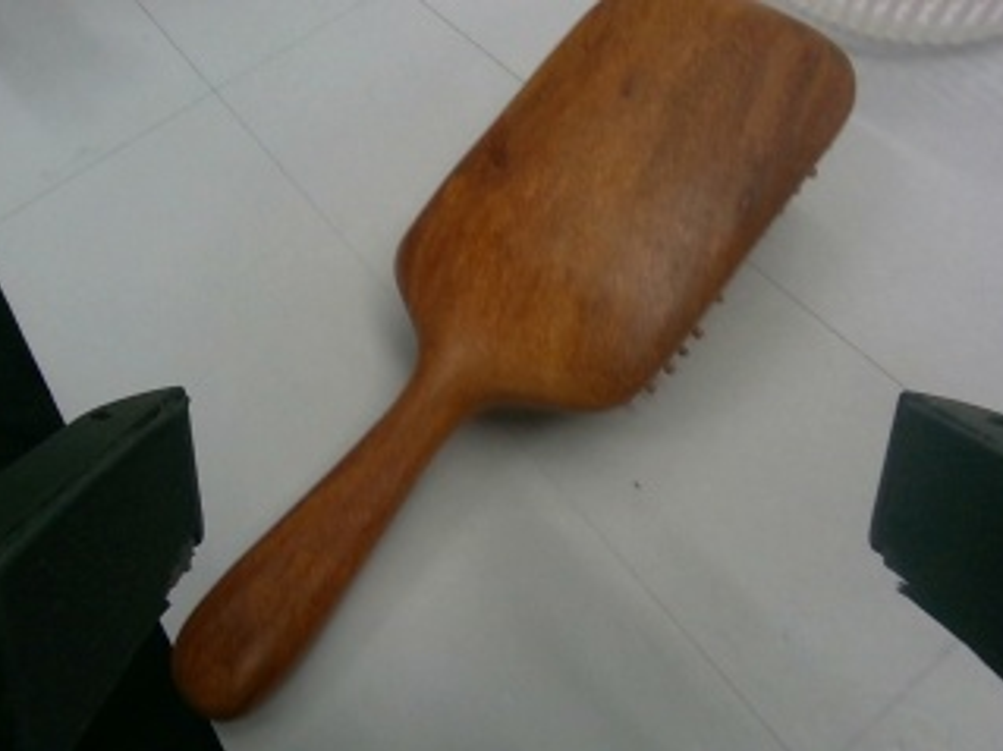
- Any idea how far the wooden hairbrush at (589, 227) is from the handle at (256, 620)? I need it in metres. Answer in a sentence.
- The real-world distance between the wooden hairbrush at (589, 227) and the handle at (256, 620) is approximately 0.128 m.
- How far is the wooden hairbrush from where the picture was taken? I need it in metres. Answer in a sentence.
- In camera coordinates, the wooden hairbrush has a depth of 0.173 m.
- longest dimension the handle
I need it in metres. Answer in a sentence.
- The overall length of the handle works out to 0.100 m.
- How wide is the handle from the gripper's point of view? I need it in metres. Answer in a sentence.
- The handle has a width of 0.023 m.
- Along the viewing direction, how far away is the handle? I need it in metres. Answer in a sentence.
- The handle sits 0.166 m from the camera.
